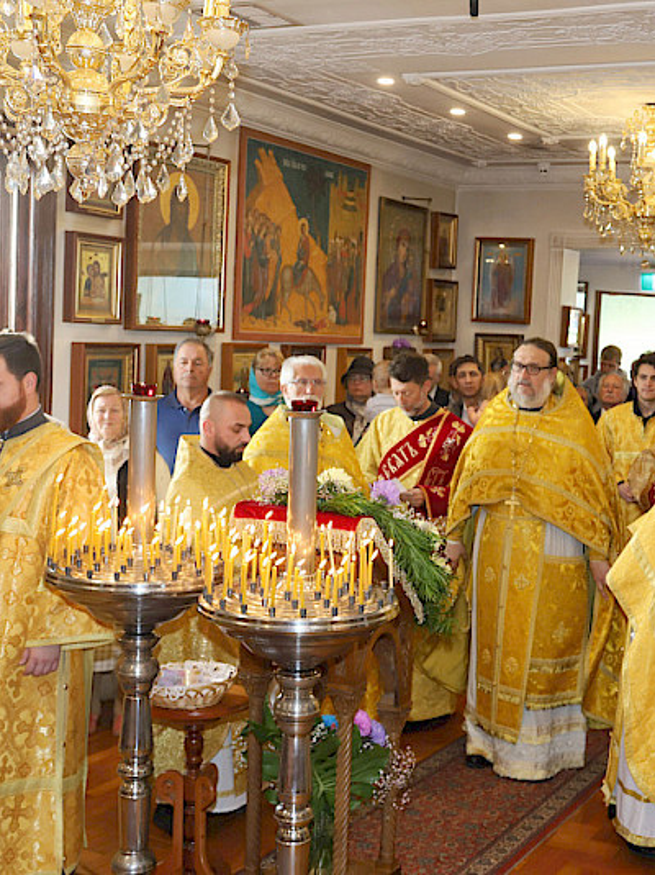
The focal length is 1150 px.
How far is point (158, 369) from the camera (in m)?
8.47
